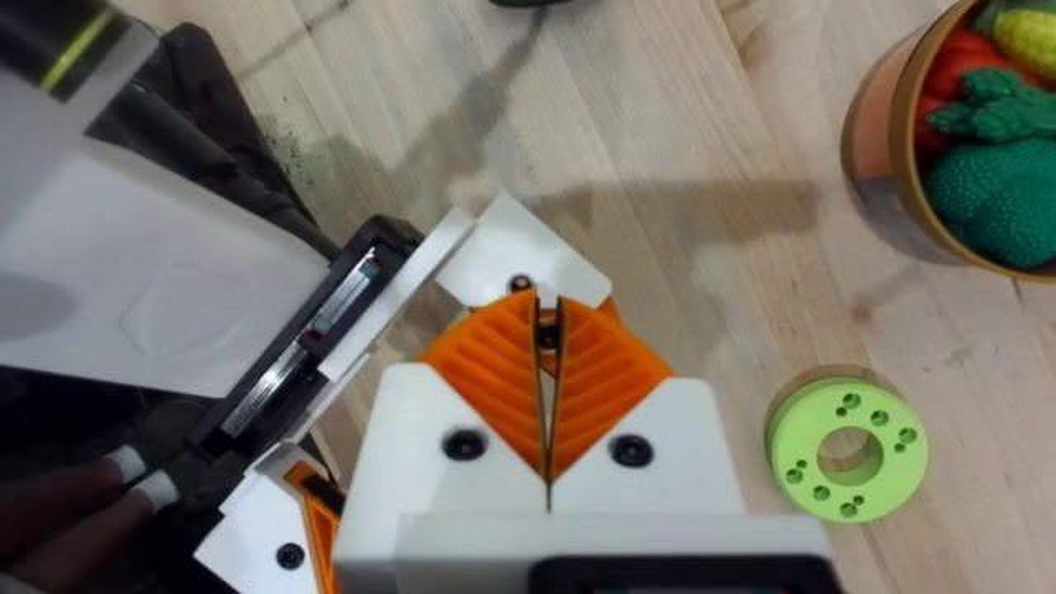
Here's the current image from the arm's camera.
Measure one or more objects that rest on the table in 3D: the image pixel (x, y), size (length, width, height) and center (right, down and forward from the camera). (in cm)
green plastic ring: [895, 462], [9.1, 8.4, 2.0], [18.9, 9.0, 36.4] cm

